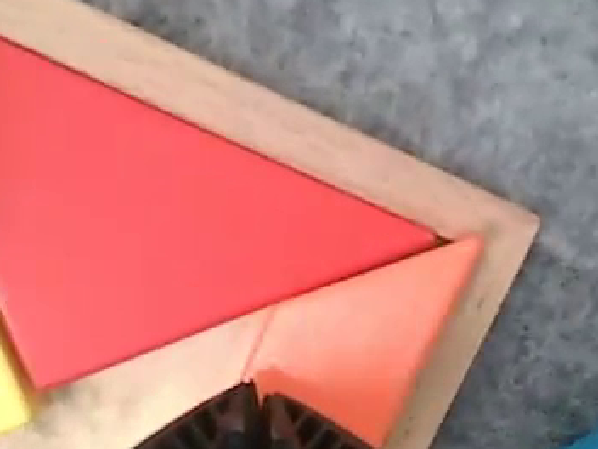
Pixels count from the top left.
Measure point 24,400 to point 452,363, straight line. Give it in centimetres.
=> I'd say 7.0 centimeters.
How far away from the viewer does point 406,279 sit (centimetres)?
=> Close to 12.2 centimeters.
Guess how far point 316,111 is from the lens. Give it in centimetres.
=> Its depth is about 12.8 centimeters.
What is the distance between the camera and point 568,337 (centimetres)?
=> Depth: 13.4 centimeters.
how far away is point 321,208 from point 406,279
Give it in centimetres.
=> I'd say 1.8 centimeters.
